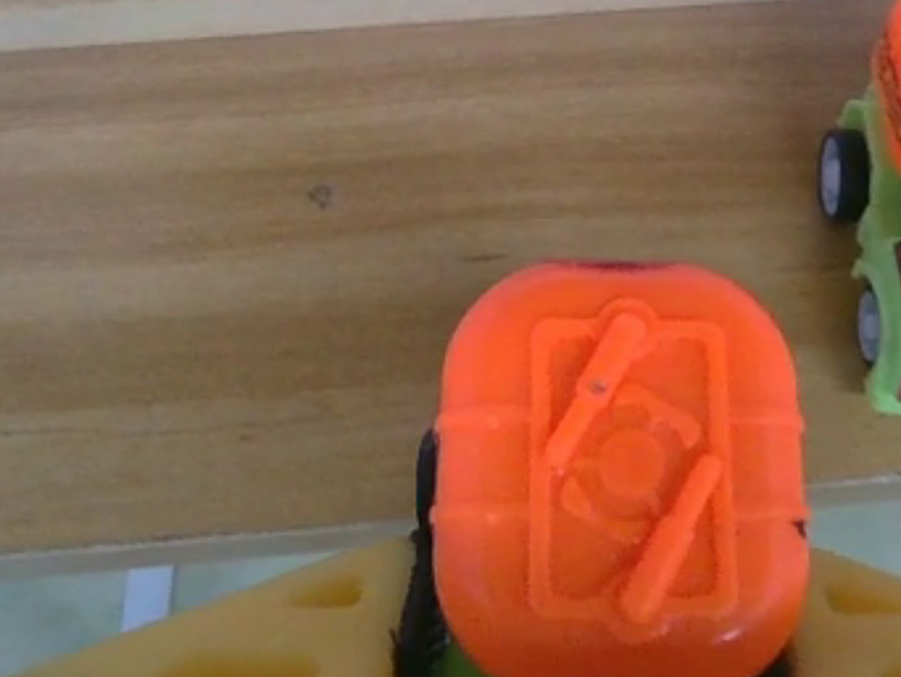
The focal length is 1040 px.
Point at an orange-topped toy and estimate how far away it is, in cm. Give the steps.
Location: (617, 512)
Opposite edges: (438, 483), (799, 483)
Size in pixels = 799 - 438 = 361 px
Real size ≈ 2.6 cm
Depth = focal length * real size / size in pixels = 1040 * 2.6 / 361 = 7.5 cm
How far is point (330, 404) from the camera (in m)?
0.133
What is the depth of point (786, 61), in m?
0.161
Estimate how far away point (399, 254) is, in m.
0.144
